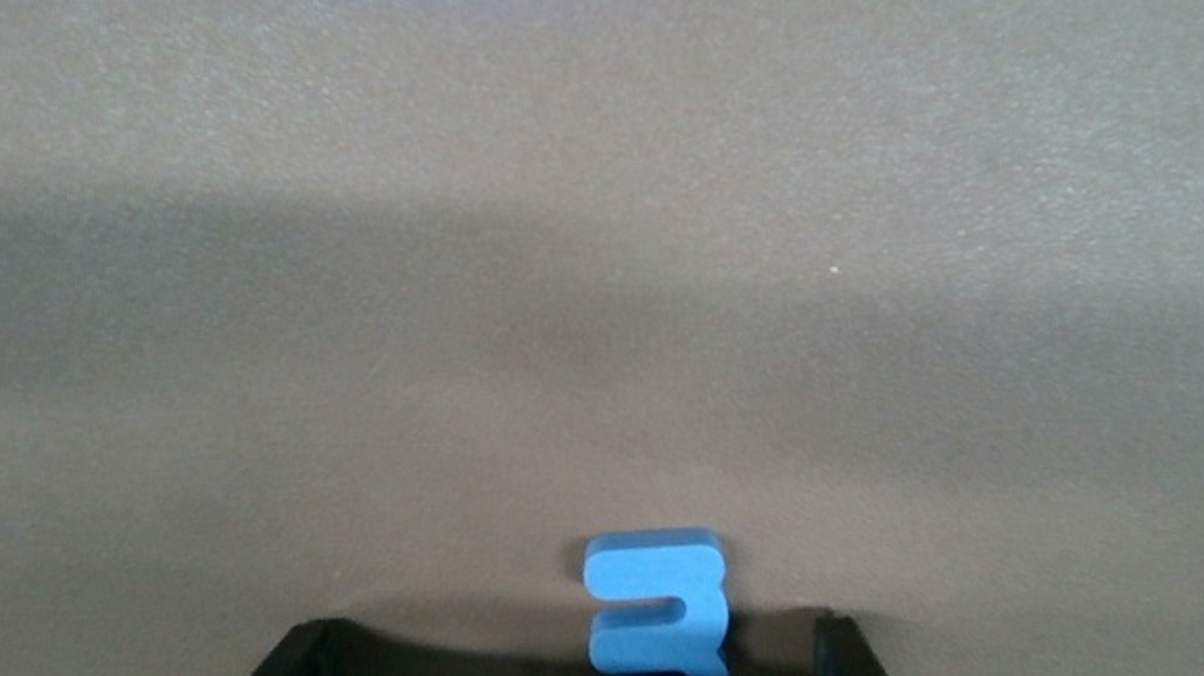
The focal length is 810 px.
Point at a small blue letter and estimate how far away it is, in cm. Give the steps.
Position in the image: (662, 612)
Edges: (589, 641), (728, 631)
Apparent size = sqrt((728 - 589)^2 + (641 - 631)^2) = 139 px
Real size ≈ 2.4 cm
Distance from the camera = focal length * real size / apparent size = 810 * 2.4 / 139 = 14.0 cm
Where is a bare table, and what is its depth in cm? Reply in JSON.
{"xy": [627, 147], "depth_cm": 13.6}
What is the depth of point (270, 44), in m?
0.133
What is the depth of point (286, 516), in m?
0.144
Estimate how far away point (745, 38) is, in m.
0.134
